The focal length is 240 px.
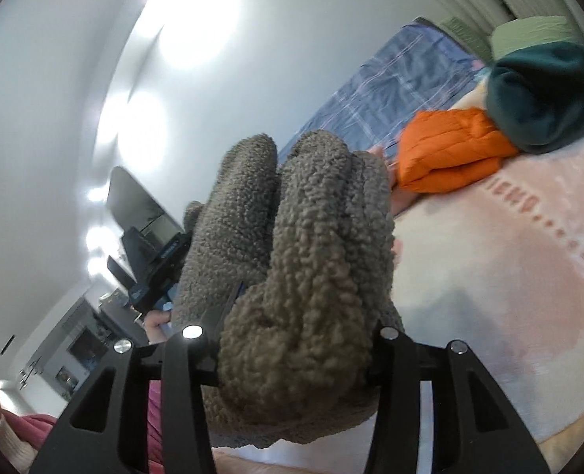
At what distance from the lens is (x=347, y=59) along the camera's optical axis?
3.475 feet

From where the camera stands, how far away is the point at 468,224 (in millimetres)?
280

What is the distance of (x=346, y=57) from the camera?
1.057 metres

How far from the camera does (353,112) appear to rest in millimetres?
1091

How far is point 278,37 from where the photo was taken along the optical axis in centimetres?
110.6

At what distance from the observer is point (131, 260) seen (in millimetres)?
274

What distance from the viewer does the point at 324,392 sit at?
0.220ft

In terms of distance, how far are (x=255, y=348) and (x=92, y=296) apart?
18.064ft

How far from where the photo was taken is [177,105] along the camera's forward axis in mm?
1581

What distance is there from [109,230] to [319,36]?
3580mm

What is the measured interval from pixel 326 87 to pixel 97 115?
204.6cm

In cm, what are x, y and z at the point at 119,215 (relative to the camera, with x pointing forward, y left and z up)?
(305.3, 264.5, 30.2)

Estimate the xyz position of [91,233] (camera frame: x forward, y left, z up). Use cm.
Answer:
(280.5, 308.3, 2.4)

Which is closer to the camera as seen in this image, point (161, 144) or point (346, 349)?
point (346, 349)

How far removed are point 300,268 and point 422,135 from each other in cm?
46.2

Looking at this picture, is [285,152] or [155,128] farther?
[155,128]

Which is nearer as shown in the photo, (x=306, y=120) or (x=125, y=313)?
(x=306, y=120)

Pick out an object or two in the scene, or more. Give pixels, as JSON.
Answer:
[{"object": "pink sleeve", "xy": [33, 423]}]
